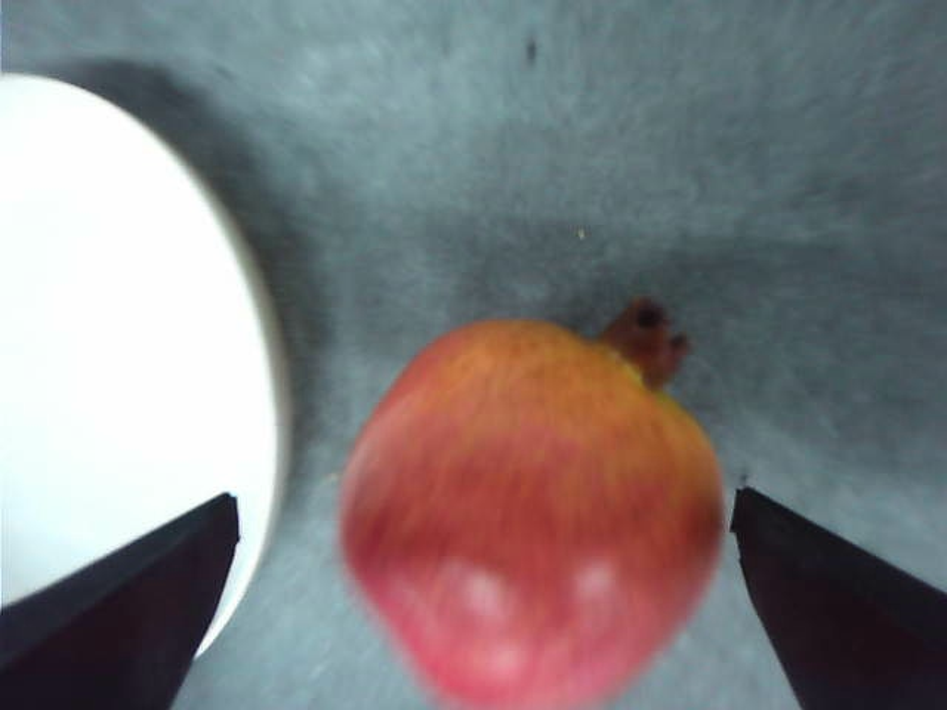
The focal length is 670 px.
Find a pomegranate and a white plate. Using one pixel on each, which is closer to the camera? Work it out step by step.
Pomegranate: pixel (533, 509), depth ≈ 10.6 cm
White plate: pixel (119, 372), depth ≈ 22.9 cm
Comparison: 10.6 < 22.9
Answer: pomegranate
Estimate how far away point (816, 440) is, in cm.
15.6
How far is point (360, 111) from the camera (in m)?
0.19
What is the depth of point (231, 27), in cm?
20.3
